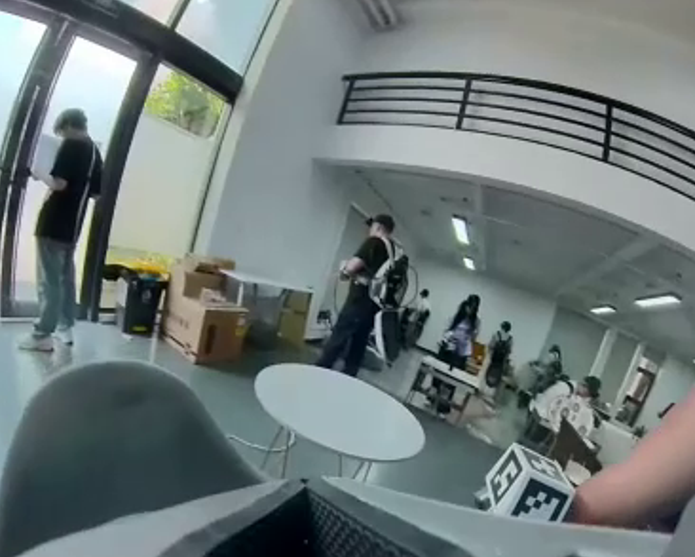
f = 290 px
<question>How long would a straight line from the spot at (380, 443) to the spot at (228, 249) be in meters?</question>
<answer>2.67 meters</answer>
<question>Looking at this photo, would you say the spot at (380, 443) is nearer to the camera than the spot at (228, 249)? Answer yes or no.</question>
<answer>Yes</answer>
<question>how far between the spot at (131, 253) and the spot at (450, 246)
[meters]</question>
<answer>5.55 meters</answer>
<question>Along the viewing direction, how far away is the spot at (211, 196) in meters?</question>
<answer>2.66 meters</answer>
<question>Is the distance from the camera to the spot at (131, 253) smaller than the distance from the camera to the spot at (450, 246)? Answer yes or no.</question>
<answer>Yes</answer>
